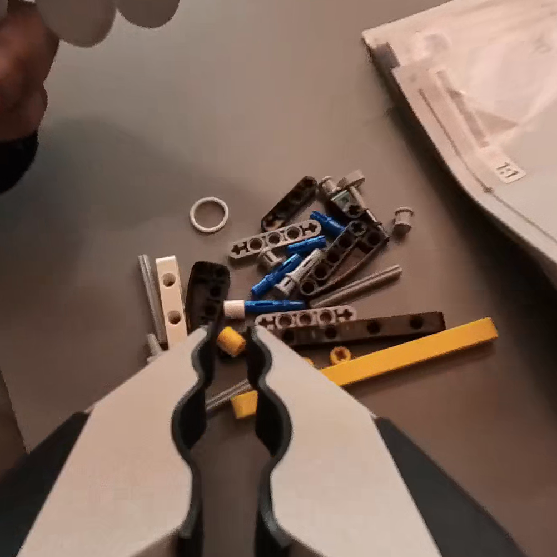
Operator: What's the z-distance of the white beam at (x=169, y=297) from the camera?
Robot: 6.9 inches
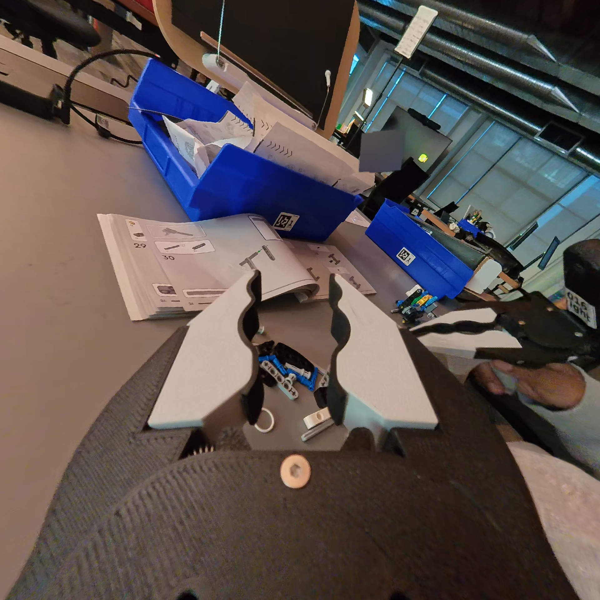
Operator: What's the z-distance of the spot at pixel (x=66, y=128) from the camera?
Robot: 11.5 inches
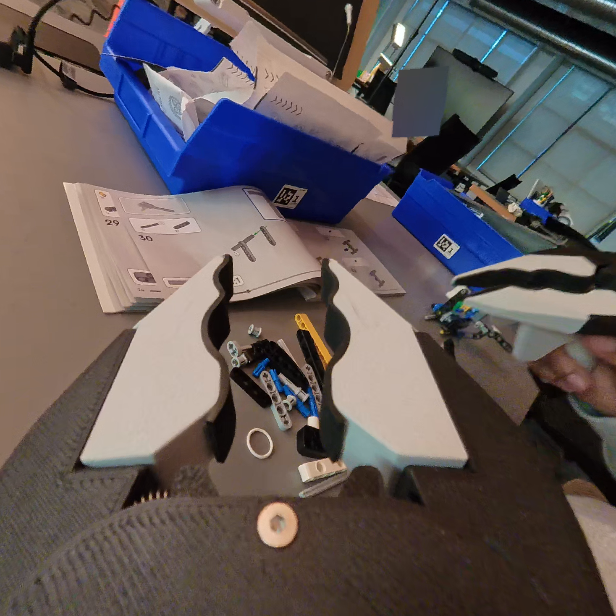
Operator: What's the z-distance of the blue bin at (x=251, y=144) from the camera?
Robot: 11.4 inches
